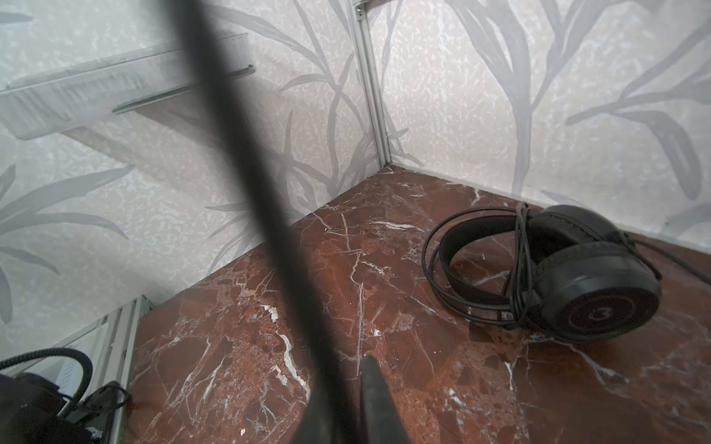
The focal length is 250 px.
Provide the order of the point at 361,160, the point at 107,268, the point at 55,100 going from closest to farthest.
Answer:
the point at 55,100 < the point at 107,268 < the point at 361,160

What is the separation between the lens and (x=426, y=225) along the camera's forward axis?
49.2cm

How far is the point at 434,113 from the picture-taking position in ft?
1.927

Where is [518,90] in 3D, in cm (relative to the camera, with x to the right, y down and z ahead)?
(29.4, -21.4, 42.7)

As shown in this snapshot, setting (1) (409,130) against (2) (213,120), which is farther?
(1) (409,130)

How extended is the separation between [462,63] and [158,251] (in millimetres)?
746

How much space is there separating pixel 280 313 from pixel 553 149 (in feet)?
1.745

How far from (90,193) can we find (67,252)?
0.397 ft

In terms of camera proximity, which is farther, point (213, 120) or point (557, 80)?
point (213, 120)

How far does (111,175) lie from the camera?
489mm

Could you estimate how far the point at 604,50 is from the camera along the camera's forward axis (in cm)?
32.7

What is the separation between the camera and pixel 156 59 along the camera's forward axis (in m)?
0.465

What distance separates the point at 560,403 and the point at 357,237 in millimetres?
362

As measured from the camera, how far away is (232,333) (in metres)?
0.420

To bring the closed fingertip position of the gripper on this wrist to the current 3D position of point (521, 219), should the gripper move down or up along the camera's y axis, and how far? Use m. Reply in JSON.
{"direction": "up", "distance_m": 0.055}

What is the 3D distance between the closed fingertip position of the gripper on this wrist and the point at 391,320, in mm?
282

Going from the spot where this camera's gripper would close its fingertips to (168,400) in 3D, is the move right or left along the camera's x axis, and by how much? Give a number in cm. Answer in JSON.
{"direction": "left", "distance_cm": 25.3}

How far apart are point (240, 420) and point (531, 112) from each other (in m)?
0.615

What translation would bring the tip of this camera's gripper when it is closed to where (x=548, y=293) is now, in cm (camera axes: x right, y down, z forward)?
(20.0, 1.4, 15.2)

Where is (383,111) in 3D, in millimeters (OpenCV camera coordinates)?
(108, -304, 721)

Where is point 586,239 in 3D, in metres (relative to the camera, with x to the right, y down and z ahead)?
(0.249, 0.016, 0.259)

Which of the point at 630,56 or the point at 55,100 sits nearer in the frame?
the point at 630,56

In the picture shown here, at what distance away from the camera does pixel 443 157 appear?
0.625 metres

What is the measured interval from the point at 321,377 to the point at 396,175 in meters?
0.504

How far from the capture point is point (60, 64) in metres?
0.410

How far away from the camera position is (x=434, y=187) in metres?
0.585

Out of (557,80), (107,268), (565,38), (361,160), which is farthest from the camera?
(361,160)
